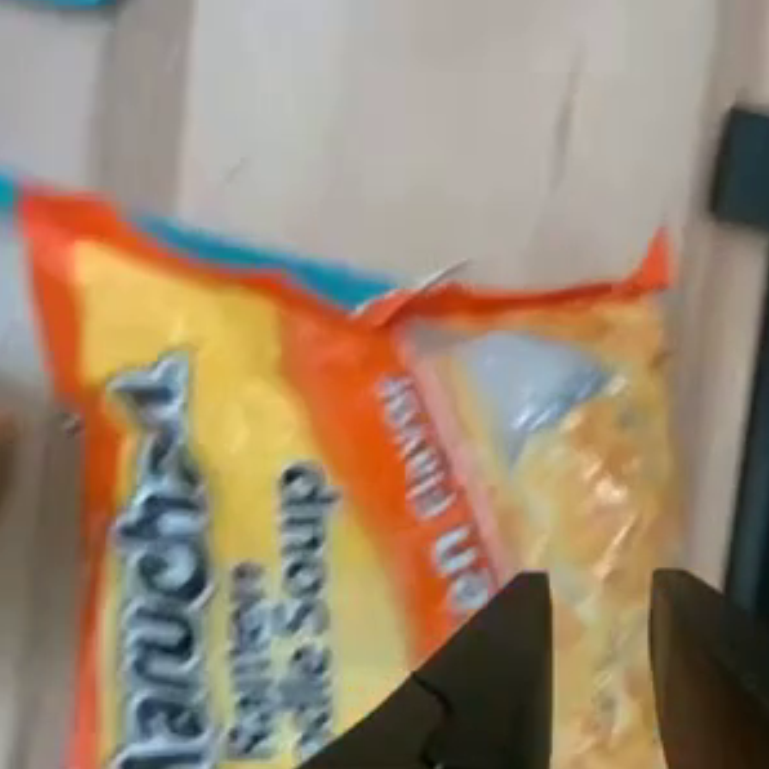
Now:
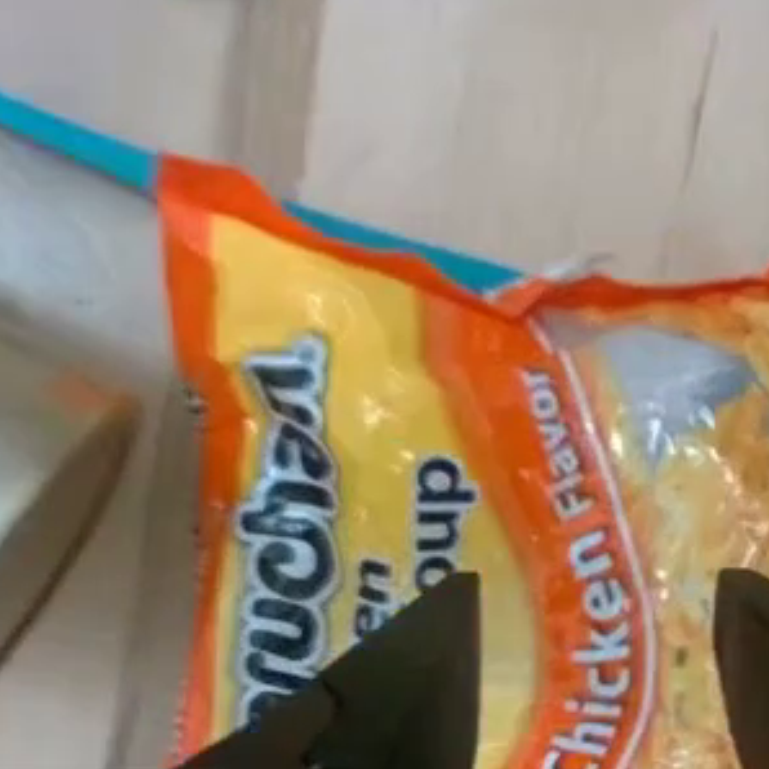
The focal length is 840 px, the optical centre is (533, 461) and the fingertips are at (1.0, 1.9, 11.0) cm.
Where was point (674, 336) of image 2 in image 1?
[533, 341]
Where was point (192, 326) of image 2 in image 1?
[63, 349]
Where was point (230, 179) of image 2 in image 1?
[90, 207]
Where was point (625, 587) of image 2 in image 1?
[490, 580]
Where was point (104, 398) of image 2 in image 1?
out of view
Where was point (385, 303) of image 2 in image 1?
[247, 319]
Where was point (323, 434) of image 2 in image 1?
[191, 447]
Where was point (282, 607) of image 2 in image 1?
[162, 614]
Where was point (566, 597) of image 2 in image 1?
[431, 591]
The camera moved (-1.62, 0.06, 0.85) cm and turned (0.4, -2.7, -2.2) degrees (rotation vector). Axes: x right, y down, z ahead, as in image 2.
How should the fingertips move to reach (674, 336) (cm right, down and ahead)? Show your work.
Same point in image 1: (533, 341)
Lens distortion: small
With the camera's turn undone = (533, 341) rotated by (-0.4, 2.7, 2.2) degrees = (577, 348)
Parallax in x = 577 - 674 = -97 px
Pixels from centre = 577 - 533 = 44 px
Depth = (focal length · move right - pixels from centre · move ahead) / parallax = (840 · (-1.62) - 44 · 0.85) / (-97) = (-1360.8 - 37.4) / (-97) = -1398.2 / (-97) = 14.4 cm
Right of the camera = (x - centre x) · depth / focal length = (674 - 533) · 14.4 / 840 = 2.4 cm
Down from the camera = (y - centre y) · depth / focal length = (336 - 461) · 14.4 / 840 = -2.1 cm
Offset = (right, down, depth) - fingertips = (2.4, -2.1, 14.4) - (1.0, 1.9, 11.0) = (1.4, -4.0, 3.4) cm
Would closing now pinch that exact spot? no
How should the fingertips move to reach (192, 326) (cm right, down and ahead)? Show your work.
Same point in image 1: (63, 349)
Lens distortion: small
With the camera's turn undone = (63, 349) rotated by (-0.4, 2.7, 2.2) degrees = (118, 341)
Parallax in x = 118 - 192 = -74 px
Pixels from centre = 118 - 533 = -415 px
Depth = (focal length · move right - pixels from centre · move ahead) / parallax = (840 · (-1.62) - (-415) · 0.85) / (-74) = (-1360.8 - (-352.75)) / (-74) = -1008.05 / (-74) = 13.6 cm
Right of the camera = (x - centre x) · depth / focal length = (192 - 533) · 13.6 / 840 = -5.5 cm
Down from the camera = (y - centre y) · depth / focal length = (326 - 461) · 13.6 / 840 = -2.2 cm
Offset = (right, down, depth) - fingertips = (-5.5, -2.2, 13.6) - (1.0, 1.9, 11.0) = (-6.5, -4.1, 2.6) cm
Would closing now pinch that exact spot? no
